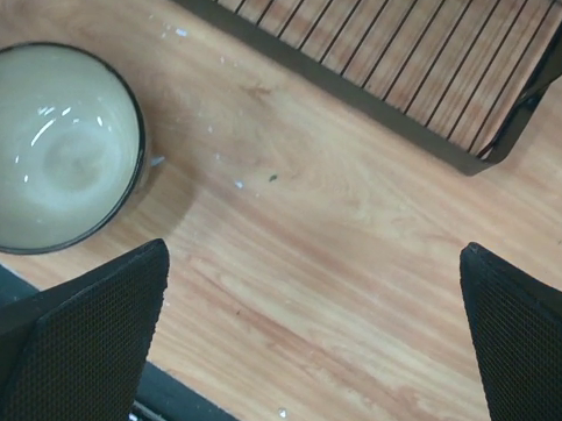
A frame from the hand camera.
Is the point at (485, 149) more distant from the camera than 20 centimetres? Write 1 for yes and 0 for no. 1
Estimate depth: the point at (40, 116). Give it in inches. It's 14 inches away.
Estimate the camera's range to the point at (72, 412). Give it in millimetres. About 102 millimetres from the camera.
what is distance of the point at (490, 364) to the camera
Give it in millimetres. Roughly 117 millimetres from the viewpoint.
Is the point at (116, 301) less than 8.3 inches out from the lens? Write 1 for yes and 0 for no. 1
